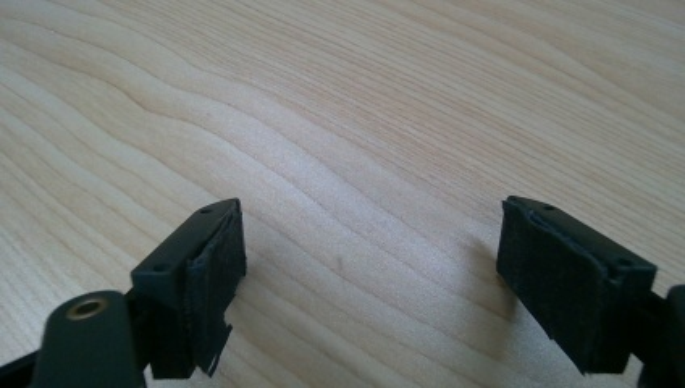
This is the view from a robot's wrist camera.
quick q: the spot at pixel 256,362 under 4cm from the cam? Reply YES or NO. NO
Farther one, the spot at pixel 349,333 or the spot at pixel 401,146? Probably the spot at pixel 401,146.
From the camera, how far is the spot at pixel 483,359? It's roughly 9.2cm from the lens.
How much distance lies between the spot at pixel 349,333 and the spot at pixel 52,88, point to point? Close to 14.9cm.
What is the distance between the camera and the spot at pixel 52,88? 13.9cm from the camera.
